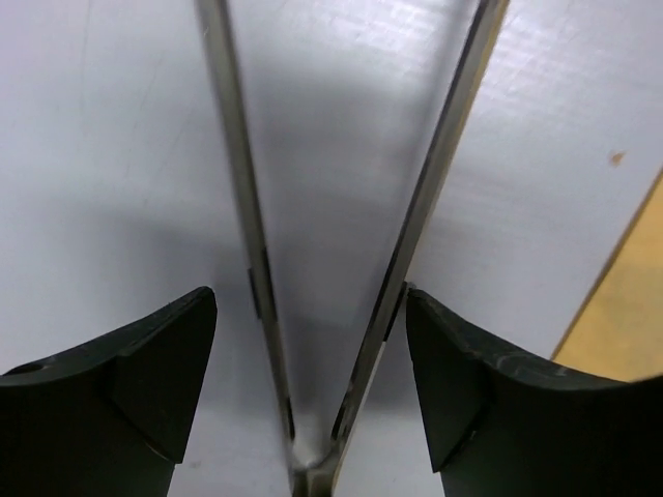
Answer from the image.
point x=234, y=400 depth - 172 mm
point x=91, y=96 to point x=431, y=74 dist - 105 mm
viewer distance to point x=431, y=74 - 120 mm
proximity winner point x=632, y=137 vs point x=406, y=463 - Point x=632, y=137
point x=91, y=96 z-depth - 127 mm
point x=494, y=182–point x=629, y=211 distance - 46 mm
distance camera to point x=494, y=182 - 131 mm
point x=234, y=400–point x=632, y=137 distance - 172 mm
